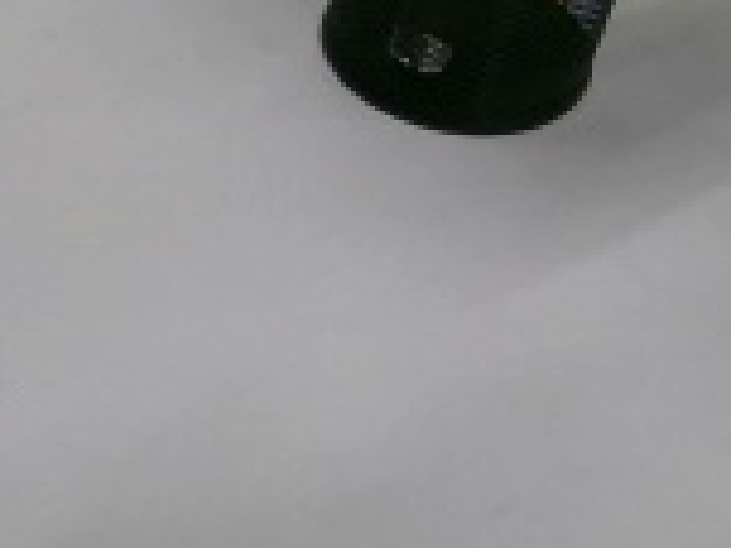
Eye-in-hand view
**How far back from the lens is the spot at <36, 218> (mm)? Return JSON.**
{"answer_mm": 256}

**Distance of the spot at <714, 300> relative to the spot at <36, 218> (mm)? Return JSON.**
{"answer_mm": 171}

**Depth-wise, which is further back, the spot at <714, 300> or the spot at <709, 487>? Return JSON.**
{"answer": "spot at <714, 300>"}

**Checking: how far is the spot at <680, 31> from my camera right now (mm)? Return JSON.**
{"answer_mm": 346}

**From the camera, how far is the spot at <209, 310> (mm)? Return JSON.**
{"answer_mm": 244}

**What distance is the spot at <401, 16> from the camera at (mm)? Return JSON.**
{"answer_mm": 277}

